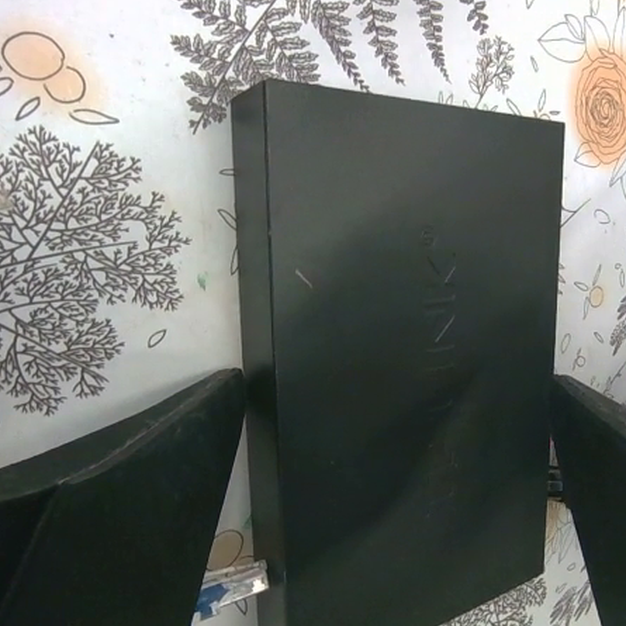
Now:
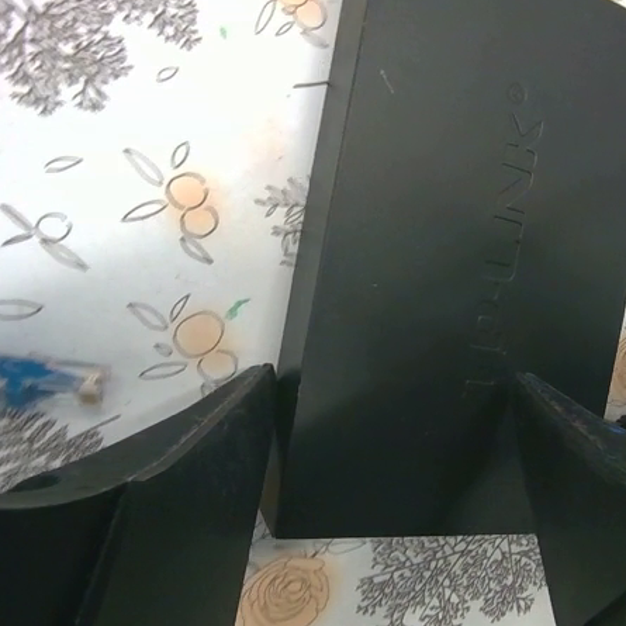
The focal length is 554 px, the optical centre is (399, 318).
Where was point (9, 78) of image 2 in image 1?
[9, 392]
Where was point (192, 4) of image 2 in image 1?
[168, 267]
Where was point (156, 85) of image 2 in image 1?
[149, 351]
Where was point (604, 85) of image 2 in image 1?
[548, 256]
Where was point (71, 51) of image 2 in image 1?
[62, 348]
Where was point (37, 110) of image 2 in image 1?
[41, 412]
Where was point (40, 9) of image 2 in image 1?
[26, 319]
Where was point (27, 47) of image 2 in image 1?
[20, 358]
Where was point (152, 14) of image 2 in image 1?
[133, 288]
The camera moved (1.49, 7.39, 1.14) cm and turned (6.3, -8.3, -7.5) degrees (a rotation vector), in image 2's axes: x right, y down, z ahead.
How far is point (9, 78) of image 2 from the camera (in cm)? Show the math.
Match in image 1: (9, 392)
Lens distortion: too large to triangulate
Depth by eye ≈ 12.1 cm
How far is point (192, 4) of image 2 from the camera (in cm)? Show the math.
Match in image 1: (168, 267)
Lens distortion: small
Corrected for the turn = (168, 267) rotated by (-6.3, 8.3, 7.5) degrees = (263, 306)
Disparity in y = 306 − 4 = 302 px
Pixels from centre = 306 − 318 = -12 px
Depth = (focal length × move down − pixels from centre × move ahead) ÷ disparity = (554 × 7.39 − (-12) × 1.14) ÷ 302 = (4094.06 − (-13.68)) ÷ 302 = 4107.74 ÷ 302 = 13.6 cm
